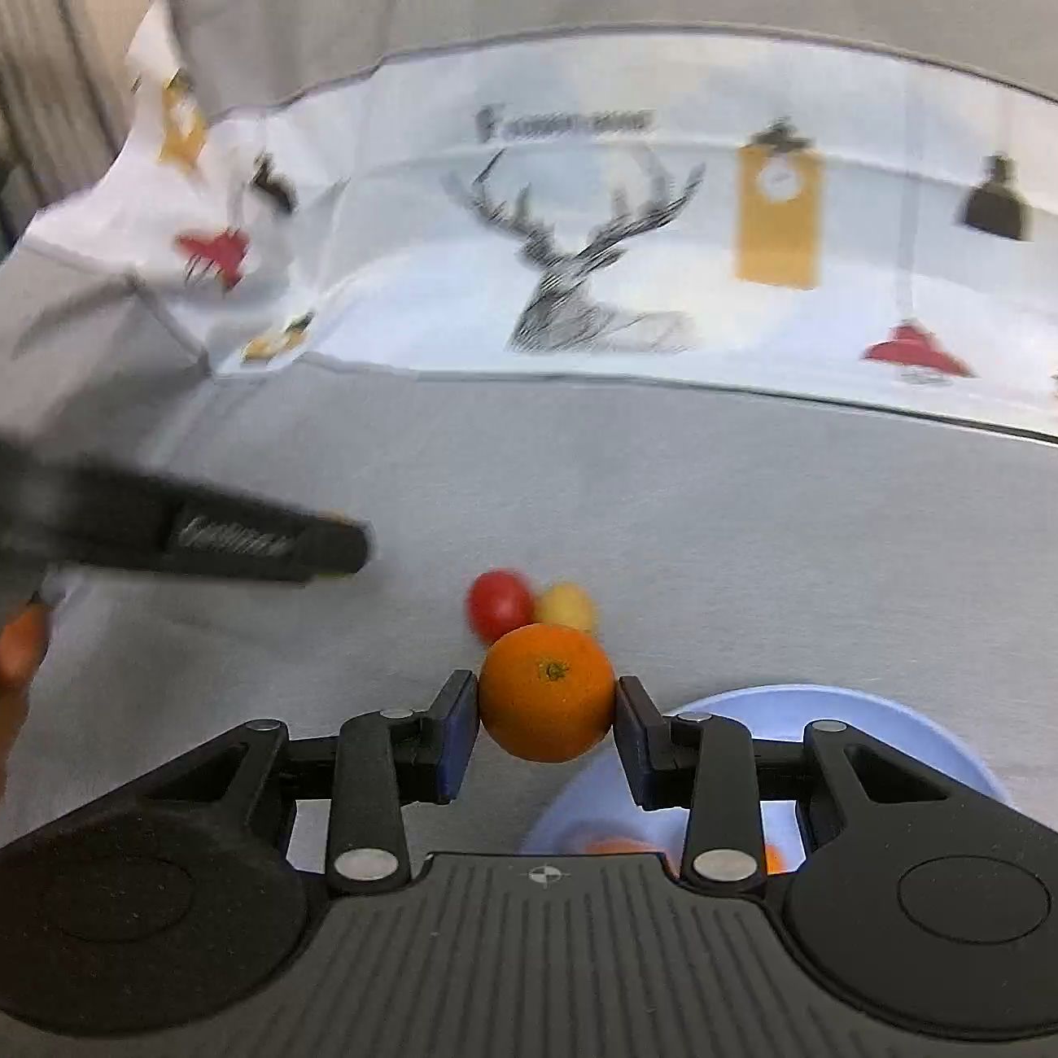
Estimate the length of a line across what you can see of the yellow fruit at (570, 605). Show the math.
Actual size ≈ 2.5 cm
Edges: (538, 598), (596, 611)
Apparent size = sqrt((596 - 538)^2 + (611 - 598)^2) = 59 px
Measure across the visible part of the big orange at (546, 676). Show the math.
Actual size ≈ 3.3 cm
Edges: (546, 624), (546, 762)
Apparent size = 762 - 624 = 138 px
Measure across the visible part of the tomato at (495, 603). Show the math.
Actual size ≈ 2.9 cm
Edges: (468, 618), (528, 587)
Apparent size = sqrt((528 - 468)^2 + (618 - 587)^2) = 68 px
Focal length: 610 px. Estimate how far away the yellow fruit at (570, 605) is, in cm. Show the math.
Depth = focal length * actual size / apparent size = 610 * 2.5 / 59 = 25.8 cm
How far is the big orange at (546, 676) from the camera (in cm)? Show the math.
Depth = focal length * actual size / apparent size = 610 * 3.3 / 138 = 14.6 cm
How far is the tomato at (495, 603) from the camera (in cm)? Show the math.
Depth = focal length * actual size / apparent size = 610 * 2.9 / 68 = 26.0 cm
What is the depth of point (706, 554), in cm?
27.6
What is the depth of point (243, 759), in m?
0.08
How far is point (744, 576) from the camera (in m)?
0.27
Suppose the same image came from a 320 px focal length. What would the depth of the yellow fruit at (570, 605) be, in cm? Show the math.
Depth = focal length * actual size / apparent size = 320 * 2.5 / 59 = 13.6 cm
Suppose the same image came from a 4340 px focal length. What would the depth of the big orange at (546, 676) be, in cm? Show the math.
Depth = focal length * actual size / apparent size = 4340 * 3.3 / 138 = 103.8 cm
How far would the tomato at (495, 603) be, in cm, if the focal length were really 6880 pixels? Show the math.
Depth = focal length * actual size / apparent size = 6880 * 2.9 / 68 = 293.4 cm
